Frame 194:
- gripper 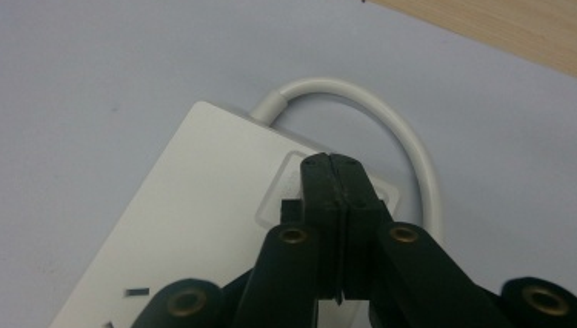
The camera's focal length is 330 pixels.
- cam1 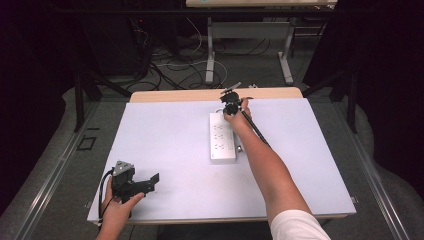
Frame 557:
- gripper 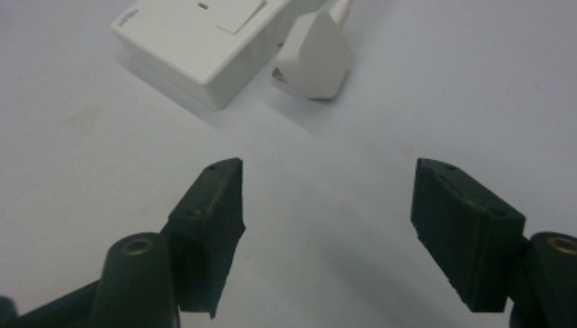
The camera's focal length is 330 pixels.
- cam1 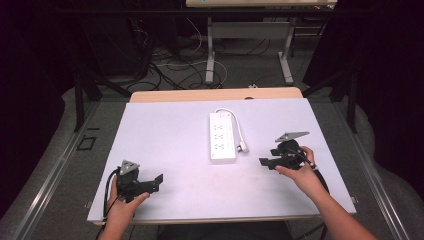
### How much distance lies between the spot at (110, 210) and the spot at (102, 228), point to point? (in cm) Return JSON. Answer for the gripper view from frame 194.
{"value_cm": 0.8}

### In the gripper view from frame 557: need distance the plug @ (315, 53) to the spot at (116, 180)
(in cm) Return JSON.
{"value_cm": 12.8}

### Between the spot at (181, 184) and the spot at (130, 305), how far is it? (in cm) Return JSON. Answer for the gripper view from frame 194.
{"value_cm": 4.1}

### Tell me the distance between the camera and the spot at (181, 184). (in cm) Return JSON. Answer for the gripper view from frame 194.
{"value_cm": 11.7}

